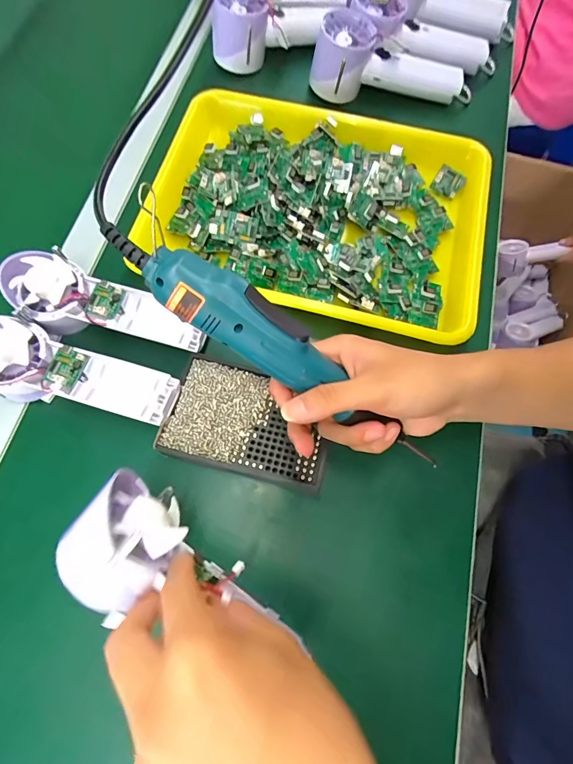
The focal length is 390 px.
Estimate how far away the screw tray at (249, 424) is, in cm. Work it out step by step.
Edges: (162, 424), (323, 467)
True size across the view ≈ 14.1 cm
Apparent size = sqrt((323 - 162)^2 + (467 - 424)^2) = 167 px
Depth = focal length * true size / apparent size = 390 * 14.1 / 167 = 32.9 cm
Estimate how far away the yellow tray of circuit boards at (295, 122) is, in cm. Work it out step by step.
Edges: (160, 169), (484, 250)
True size across the view ≈ 34.8 cm
Apparent size = sqrt((484 - 160)^2 + (250 - 169)^2) = 334 px
Depth = focal length * true size / apparent size = 390 * 34.8 / 334 = 40.6 cm
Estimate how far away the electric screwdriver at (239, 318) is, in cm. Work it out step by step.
Edges: (100, 223), (346, 380)
True size across the view ≈ 19.1 cm
Apparent size = sqrt((346 - 100)^2 + (380 - 223)^2) = 292 px
Depth = focal length * true size / apparent size = 390 * 19.1 / 292 = 25.5 cm
